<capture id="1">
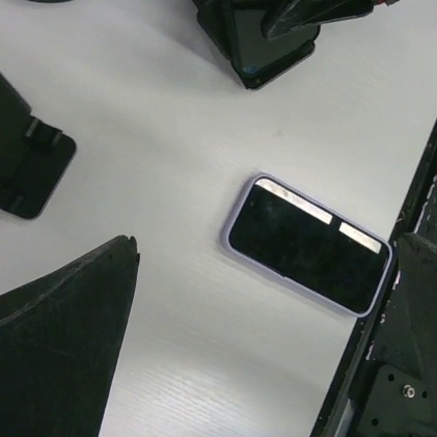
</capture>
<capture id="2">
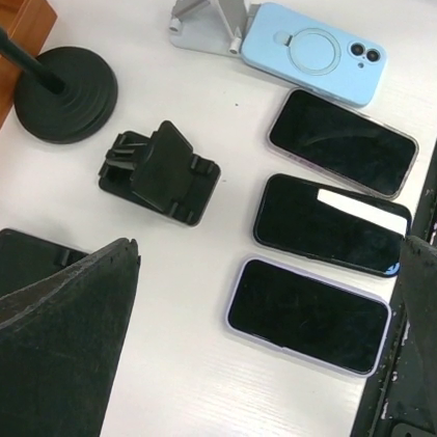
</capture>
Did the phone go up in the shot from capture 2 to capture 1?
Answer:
No.
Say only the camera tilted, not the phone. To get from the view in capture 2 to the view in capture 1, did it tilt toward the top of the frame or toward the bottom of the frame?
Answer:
Toward the top of the frame.
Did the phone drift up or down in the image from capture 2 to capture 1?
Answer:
Down.
